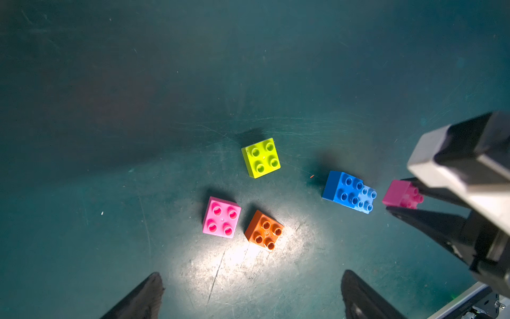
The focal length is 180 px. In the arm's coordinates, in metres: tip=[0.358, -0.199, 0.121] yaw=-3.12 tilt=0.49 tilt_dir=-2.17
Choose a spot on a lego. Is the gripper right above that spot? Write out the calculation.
Lego: at (224, 210)
Going straight down, the gripper lands at: (227, 212)
Error right in the picture ~ -0.003 m
Error up in the picture ~ 0.001 m
Picture right, in the arm's axes = (cos(yaw), sin(yaw)) = (cos(-3.12), sin(-3.12)) = (-1.000, -0.022)
Picture up, in the arm's axes = (-sin(yaw), cos(yaw)) = (0.022, -1.000)
Move = error right * picture right + error up * picture up = -0.003 * (-1.000, -0.022) + 0.001 * (0.022, -1.000) = (0.003, -0.001) m
Goal = tip + move = (0.358, -0.199) + (0.003, -0.001) = (0.361, -0.200) m
Length of the move = sqrt(0.003**2 + (-0.001)**2) = 0.003 m
Lined up (within 0.02 m)? 0.003 < 0.02, so yes
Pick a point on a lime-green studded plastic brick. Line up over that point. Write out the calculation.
Lime-green studded plastic brick: at (259, 154)
Going straight down, the gripper lands at: (227, 212)
Error right in the picture ~ 0.032 m
Error up in the picture ~ 0.052 m
Picture right, in the arm's axes = (cos(yaw), sin(yaw)) = (cos(-3.12), sin(-3.12)) = (-1.000, -0.022)
Picture up, in the arm's axes = (-sin(yaw), cos(yaw)) = (0.022, -1.000)
Move = error right * picture right + error up * picture up = 0.032 * (-1.000, -0.022) + 0.052 * (0.022, -1.000) = (-0.031, -0.053) m
Goal = tip + move = (0.358, -0.199) + (-0.031, -0.053) = (0.327, -0.252) m
Length of the move = sqrt((-0.031)**2 + (-0.053)**2) = 0.061 m
Lined up before moving (within 0.02 m)? 0.061 >= 0.02, so no
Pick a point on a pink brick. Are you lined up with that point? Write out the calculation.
Pink brick: at (402, 195)
Going straight down, the gripper lands at: (227, 212)
Error right in the picture ~ 0.196 m
Error up in the picture ~ 0.008 m
Picture right, in the arm's axes = (cos(yaw), sin(yaw)) = (cos(-3.12), sin(-3.12)) = (-1.000, -0.022)
Picture up, in the arm's axes = (-sin(yaw), cos(yaw)) = (0.022, -1.000)
Move = error right * picture right + error up * picture up = 0.196 * (-1.000, -0.022) + 0.008 * (0.022, -1.000) = (-0.196, -0.012) m
Goal = tip + move = (0.358, -0.199) + (-0.196, -0.012) = (0.162, -0.211) m
Length of the move = sqrt((-0.196)**2 + (-0.012)**2) = 0.196 m
Lined up (within 0.02 m)? 0.196 >= 0.02, so no
